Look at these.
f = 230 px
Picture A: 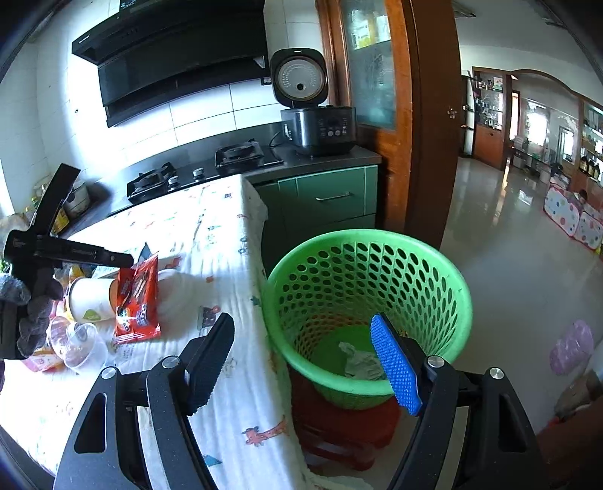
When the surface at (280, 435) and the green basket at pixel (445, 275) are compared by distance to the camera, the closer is the surface at (280, 435).
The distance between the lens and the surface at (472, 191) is 2.261 m.
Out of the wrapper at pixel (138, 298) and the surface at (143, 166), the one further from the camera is the surface at (143, 166).
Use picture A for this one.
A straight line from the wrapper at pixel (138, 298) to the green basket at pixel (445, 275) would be 0.406 m long.
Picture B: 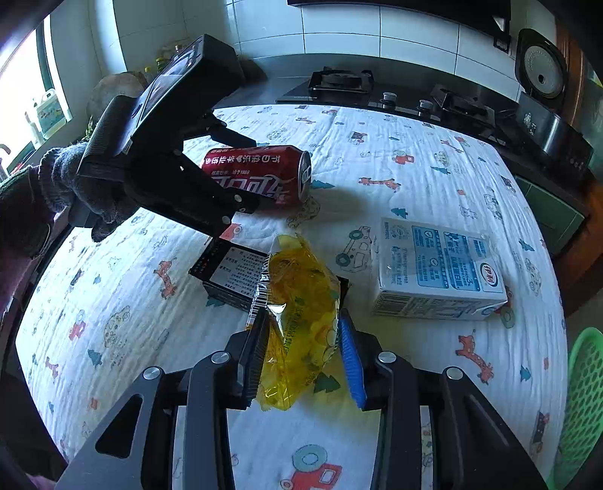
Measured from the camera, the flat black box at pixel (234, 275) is 0.173 m away.
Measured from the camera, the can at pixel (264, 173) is 0.196 m away.
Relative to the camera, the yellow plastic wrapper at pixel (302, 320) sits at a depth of 0.109 m.
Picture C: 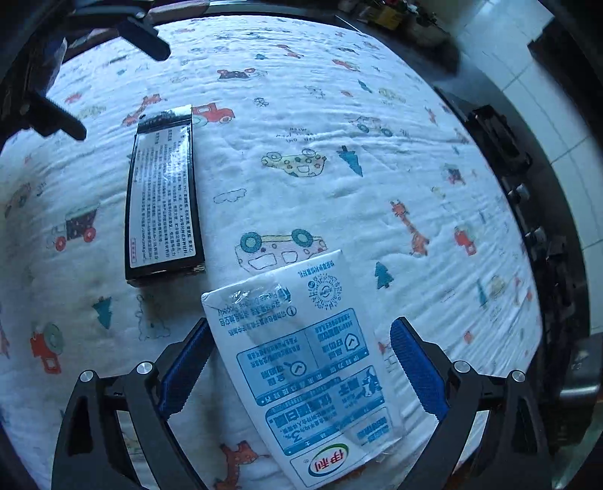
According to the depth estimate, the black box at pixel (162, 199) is 0.106 m from the camera.
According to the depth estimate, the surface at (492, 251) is 0.210 m from the camera.
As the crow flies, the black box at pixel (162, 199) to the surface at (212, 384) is 0.103 m.
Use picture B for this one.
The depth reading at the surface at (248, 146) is 0.233 m.
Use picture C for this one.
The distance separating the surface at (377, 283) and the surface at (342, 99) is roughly 0.195 m.
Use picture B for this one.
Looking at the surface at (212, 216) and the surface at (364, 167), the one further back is the surface at (364, 167).
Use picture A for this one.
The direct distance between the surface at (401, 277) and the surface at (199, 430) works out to 0.365 m.
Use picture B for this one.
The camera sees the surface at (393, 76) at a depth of 0.682 m.
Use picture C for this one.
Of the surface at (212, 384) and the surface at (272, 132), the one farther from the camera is the surface at (272, 132).
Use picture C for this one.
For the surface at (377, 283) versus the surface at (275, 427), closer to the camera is the surface at (275, 427).
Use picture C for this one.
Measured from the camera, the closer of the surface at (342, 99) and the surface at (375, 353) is the surface at (375, 353).
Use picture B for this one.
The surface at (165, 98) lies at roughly 0.081 m from the camera.
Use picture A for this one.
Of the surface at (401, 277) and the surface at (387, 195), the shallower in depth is the surface at (401, 277).
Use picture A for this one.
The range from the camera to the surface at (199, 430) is 0.139 m.
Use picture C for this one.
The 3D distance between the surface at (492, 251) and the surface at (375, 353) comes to 0.235 m.
